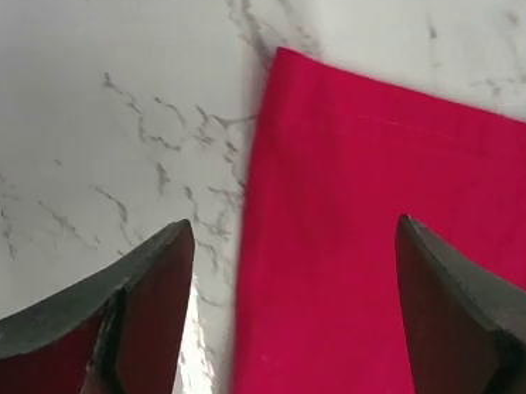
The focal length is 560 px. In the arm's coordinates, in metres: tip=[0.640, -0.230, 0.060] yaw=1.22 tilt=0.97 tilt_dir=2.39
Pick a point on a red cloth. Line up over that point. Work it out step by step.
Red cloth: pixel (354, 151)
Going straight down, the gripper lands at: (229, 215)
Gap right in the picture ≈ 0.048 m
Gap up in the picture ≈ 0.021 m
Picture right, in the arm's axes = (cos(yaw), sin(yaw)) = (cos(1.22), sin(1.22)) = (0.344, 0.939)
Picture up, in the arm's axes = (-sin(yaw), cos(yaw)) = (-0.939, 0.344)
Move = gap right * picture right + gap up * picture up = 0.048 * (0.344, 0.939) + 0.021 * (-0.939, 0.344) = (-0.003, 0.052) m
Target = tip + move = (0.640, -0.230) + (-0.003, 0.052) = (0.637, -0.178) m
Length of the move = sqrt((-0.003)^2 + 0.052^2) = 0.052 m
Lined up already (within 0.02 m)? 0.052 >= 0.02, so no
